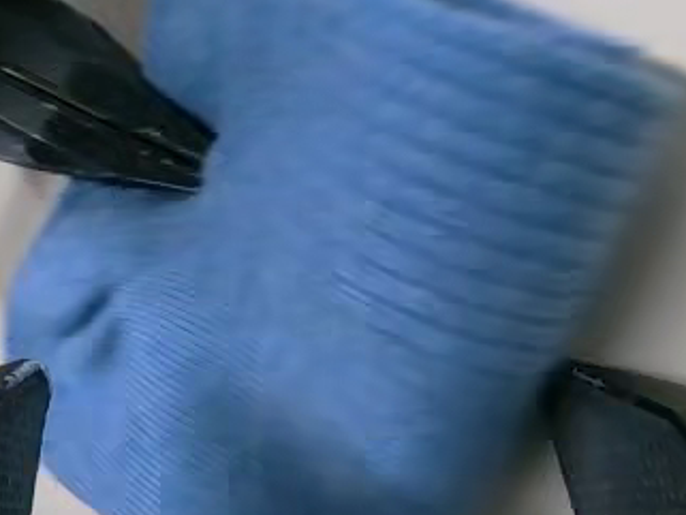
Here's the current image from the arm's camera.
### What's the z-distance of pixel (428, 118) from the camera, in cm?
~9.3 cm

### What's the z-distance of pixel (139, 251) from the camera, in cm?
~14.2 cm

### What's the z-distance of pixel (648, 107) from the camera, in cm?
~8.9 cm

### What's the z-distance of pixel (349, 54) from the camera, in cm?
~10.4 cm

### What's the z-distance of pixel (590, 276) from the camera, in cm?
~9.4 cm

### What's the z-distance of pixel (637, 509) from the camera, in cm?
~8.4 cm

